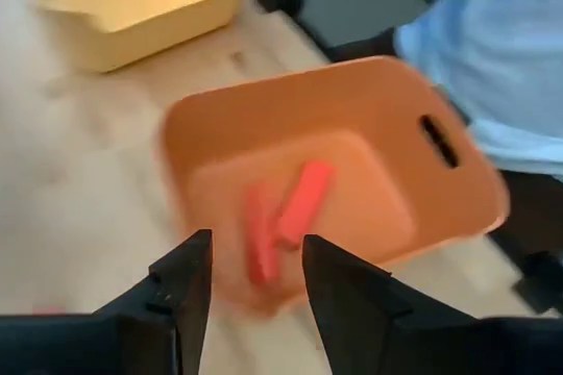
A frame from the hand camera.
fingertip-to-orange tray @ (337, 166) lateral offset (inches; positive means right)	3.1
camera range to the orange tray @ (337, 166) (inches)	11.7
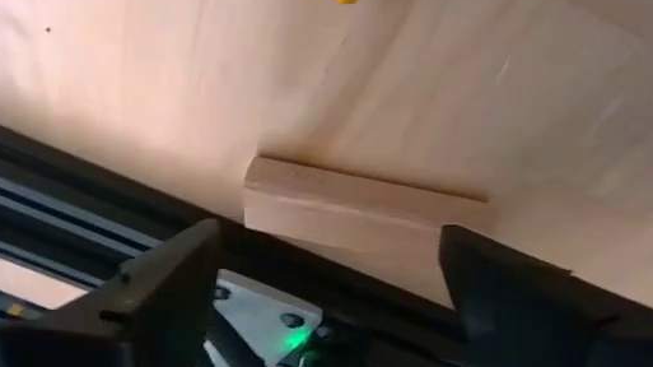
fingertip-to-black frame rail @ (5, 161) lateral offset (inches; count right as positive)	-4.9
camera range to the tan block @ (362, 209) (inches)	5.2
